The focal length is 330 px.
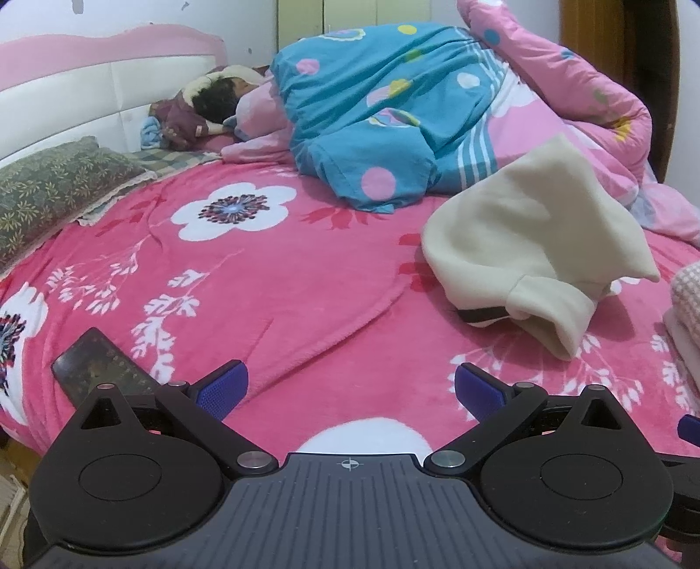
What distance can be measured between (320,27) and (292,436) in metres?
2.37

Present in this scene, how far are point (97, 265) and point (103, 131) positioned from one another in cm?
71.4

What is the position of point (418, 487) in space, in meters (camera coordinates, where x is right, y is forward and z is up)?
(0.014, 0.057, -0.040)

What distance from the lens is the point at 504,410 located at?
8.5 centimetres

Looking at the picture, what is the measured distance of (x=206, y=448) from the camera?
6.9 centimetres

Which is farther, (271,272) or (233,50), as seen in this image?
(233,50)

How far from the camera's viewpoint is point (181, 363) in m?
0.27

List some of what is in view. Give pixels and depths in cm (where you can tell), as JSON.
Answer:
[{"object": "green pillow", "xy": [52, 188]}, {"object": "puffy quilt", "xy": [393, 109]}, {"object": "headboard", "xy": [87, 92]}, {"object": "bed", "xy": [306, 280], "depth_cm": 38.7}, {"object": "person", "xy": [219, 98], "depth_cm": 93.6}, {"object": "dark phone", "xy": [100, 367], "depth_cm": 24.6}]

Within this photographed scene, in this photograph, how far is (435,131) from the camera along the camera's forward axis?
604mm

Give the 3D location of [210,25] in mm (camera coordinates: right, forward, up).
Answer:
(-725, 1168, 1359)

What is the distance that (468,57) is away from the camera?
2.149ft

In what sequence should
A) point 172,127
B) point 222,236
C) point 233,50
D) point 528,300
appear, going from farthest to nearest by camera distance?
point 233,50, point 172,127, point 222,236, point 528,300

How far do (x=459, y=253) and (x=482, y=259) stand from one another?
0.03 metres

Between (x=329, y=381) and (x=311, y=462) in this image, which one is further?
(x=329, y=381)

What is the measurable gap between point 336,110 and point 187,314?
24.28 inches

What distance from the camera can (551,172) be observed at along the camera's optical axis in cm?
30.3

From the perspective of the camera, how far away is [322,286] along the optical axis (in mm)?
375

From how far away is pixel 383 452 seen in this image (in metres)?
0.21
